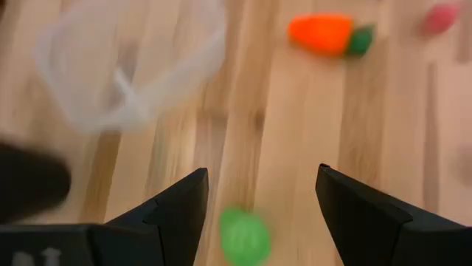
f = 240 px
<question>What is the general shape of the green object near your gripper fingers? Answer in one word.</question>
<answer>Round</answer>
<question>For the point seen at (243, 236), what's the left/right correction for the gripper?</question>
<answer>Left: 0.5cm.</answer>
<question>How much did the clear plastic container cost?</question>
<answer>I can't tell its price from the photo.</answer>
<question>Vertically, in the tool's frame, how far is it from the tool tip's line to the point seen at (243, 236)?</question>
<answer>Down: 11.4cm.</answer>
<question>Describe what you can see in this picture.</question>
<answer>A blurry view past two dark gripper fingers shows a wooden surface with a translucent container, an orange carrot-like object with a green end, a rounded green object, a pinkish-red object at the upper right and a dark object at the left.</answer>
<question>How far must you still advance to be level with the point seen at (243, 236)?</question>
<answer>About 8.7cm.</answer>
